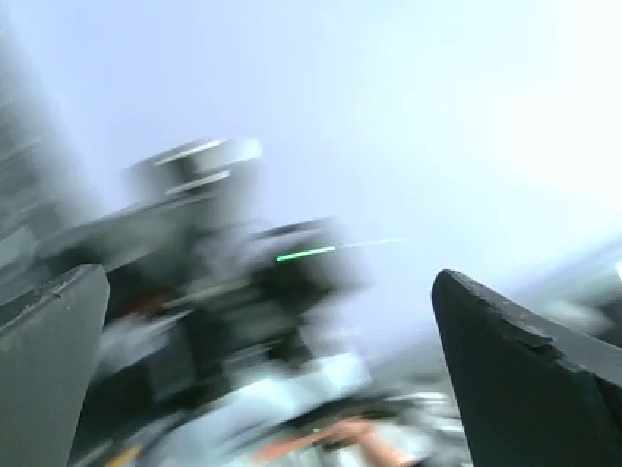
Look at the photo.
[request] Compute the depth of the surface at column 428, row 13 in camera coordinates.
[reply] 76.9 cm
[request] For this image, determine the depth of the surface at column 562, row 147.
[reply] 80.8 cm
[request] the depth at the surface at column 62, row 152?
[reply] 77.4 cm
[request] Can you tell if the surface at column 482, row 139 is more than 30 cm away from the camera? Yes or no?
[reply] Yes
